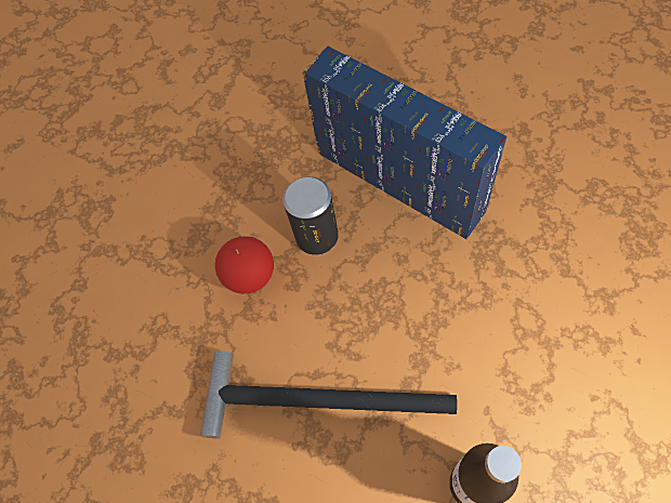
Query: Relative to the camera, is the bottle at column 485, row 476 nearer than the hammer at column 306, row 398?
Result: yes
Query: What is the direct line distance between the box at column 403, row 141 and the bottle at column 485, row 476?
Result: Around 425 mm.
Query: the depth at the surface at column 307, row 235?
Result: Roughly 824 mm from the viewpoint.
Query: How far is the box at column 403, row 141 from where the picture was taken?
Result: Looks like 770 mm.
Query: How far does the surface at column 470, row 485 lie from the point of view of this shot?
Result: I'd say 588 mm.
